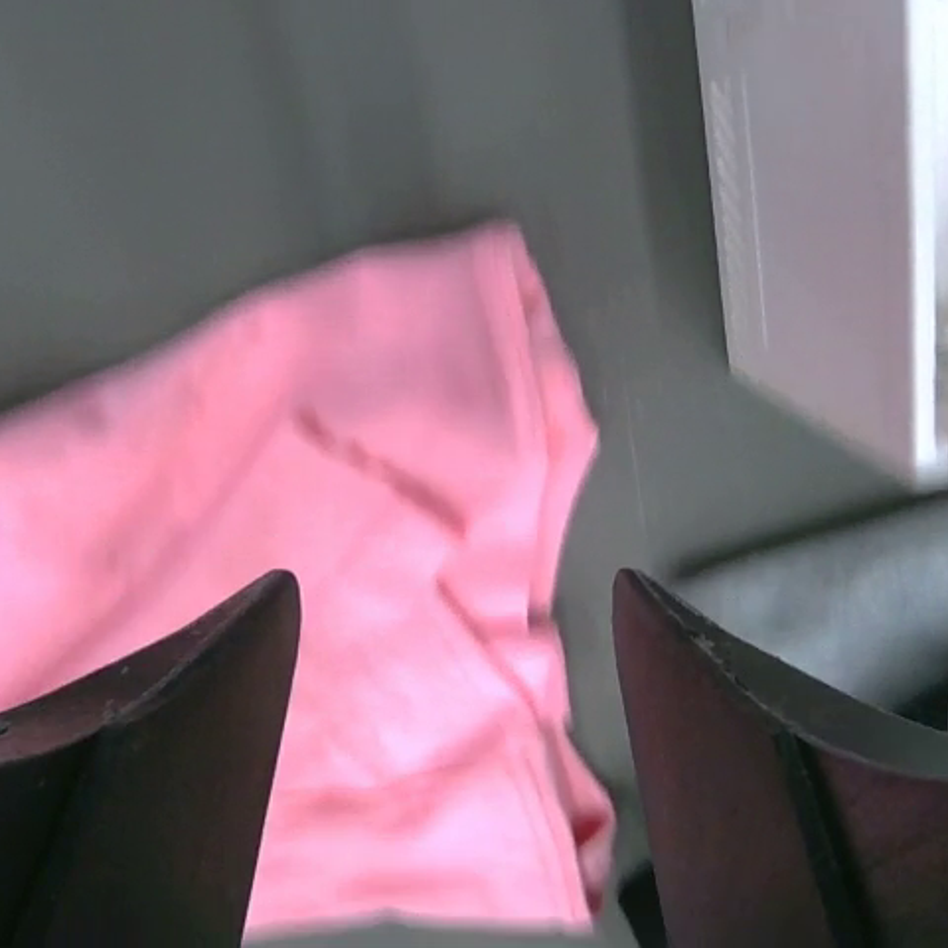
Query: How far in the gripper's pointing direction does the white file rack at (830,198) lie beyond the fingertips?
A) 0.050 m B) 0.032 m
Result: A
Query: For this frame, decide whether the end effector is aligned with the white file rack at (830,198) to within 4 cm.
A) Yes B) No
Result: B
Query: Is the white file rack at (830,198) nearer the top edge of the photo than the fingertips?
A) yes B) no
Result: A
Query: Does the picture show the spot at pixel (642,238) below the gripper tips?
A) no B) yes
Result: A
